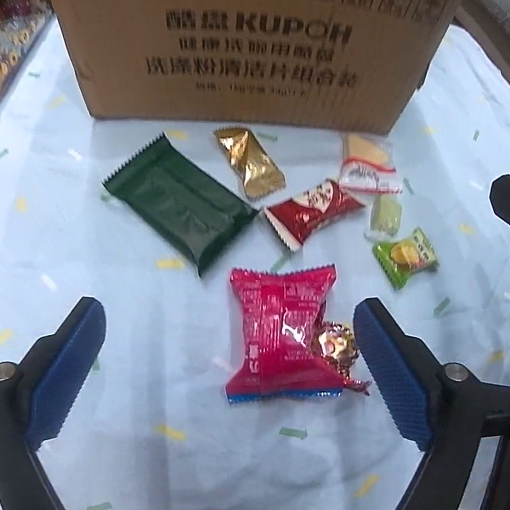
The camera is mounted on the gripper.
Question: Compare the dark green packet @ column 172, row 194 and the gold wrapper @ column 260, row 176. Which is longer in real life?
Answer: the dark green packet

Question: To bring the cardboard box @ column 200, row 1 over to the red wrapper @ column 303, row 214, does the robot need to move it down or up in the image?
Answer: down

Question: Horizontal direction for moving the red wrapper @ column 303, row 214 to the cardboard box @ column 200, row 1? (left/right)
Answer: left

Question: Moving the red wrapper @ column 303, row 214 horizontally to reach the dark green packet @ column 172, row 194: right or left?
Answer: left

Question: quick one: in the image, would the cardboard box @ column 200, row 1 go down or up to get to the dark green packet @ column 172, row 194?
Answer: down

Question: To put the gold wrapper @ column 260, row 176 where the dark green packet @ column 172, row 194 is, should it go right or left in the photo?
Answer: left

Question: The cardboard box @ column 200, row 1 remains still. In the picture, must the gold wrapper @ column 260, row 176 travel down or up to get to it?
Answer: up

